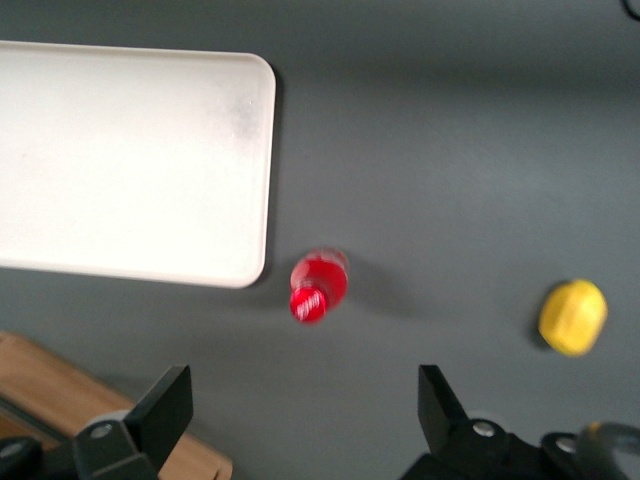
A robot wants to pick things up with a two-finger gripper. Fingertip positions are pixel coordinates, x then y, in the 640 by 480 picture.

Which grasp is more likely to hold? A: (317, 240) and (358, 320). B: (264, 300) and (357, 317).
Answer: B

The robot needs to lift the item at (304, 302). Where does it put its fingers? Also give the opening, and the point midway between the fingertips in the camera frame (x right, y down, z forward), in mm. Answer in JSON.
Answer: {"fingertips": [[282, 261], [352, 316]], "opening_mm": 71, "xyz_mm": [-5, 38, 306]}

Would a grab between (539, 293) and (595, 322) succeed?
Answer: Yes

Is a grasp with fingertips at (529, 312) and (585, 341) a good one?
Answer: Yes

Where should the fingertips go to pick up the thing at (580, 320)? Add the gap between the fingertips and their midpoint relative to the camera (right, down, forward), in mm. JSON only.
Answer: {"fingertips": [[544, 346], [586, 279]], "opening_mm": 90, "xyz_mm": [276, 84, 438]}

